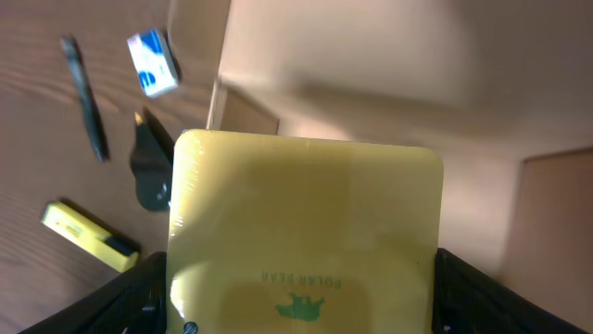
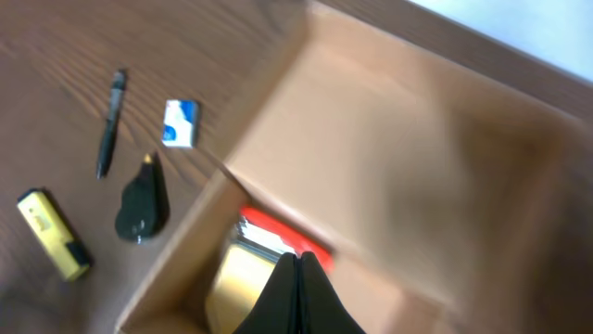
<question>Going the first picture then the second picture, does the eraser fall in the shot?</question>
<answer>yes</answer>
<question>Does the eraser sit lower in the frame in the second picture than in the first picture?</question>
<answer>yes</answer>
